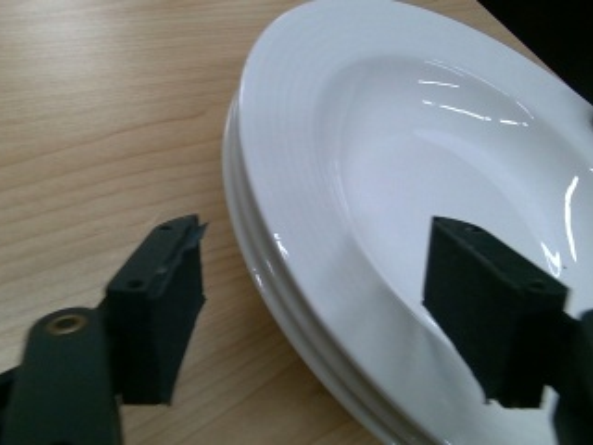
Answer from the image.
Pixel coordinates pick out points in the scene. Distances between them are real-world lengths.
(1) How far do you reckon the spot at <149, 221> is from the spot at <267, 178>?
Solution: about 5.7cm
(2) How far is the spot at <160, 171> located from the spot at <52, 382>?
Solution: about 11.6cm
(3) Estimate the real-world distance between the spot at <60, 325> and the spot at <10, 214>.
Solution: about 8.7cm
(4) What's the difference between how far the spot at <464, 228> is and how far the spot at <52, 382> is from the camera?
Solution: about 3.8cm
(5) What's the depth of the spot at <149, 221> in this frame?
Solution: about 14.6cm
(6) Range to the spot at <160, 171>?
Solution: about 15.9cm
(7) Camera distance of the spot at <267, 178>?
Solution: about 11.4cm
